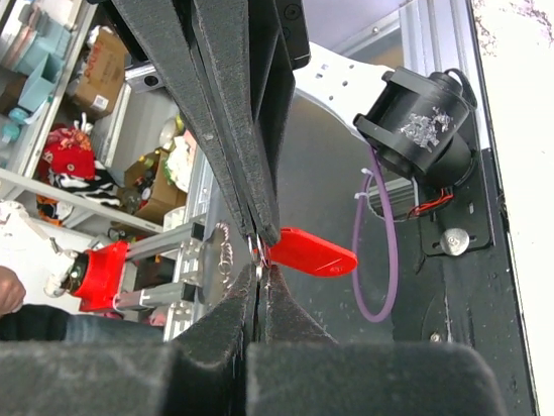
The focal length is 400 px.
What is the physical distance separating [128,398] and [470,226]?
1.393 feet

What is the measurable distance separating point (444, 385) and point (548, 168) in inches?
16.75

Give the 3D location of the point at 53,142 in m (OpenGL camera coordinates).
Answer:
(-0.998, 0.290, -1.774)

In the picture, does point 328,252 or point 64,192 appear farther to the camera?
point 64,192

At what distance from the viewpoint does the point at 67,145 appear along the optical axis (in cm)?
176.9

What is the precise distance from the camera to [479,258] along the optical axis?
15.31 inches

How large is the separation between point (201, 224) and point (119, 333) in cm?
52.3

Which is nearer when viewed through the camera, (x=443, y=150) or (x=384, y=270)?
(x=443, y=150)

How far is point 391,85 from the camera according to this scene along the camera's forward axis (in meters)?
0.352

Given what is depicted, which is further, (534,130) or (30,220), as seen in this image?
(30,220)

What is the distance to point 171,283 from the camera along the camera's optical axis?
741 millimetres

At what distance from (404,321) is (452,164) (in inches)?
6.77

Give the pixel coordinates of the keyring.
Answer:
(307, 253)

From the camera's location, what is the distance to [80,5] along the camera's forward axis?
80.70 inches

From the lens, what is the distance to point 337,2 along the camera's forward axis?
23.62 inches

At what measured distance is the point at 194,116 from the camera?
0.118 metres

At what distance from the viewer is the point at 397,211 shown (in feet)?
1.545

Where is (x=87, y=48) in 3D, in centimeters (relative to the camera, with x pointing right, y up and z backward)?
(-98.0, 82.0, -205.8)
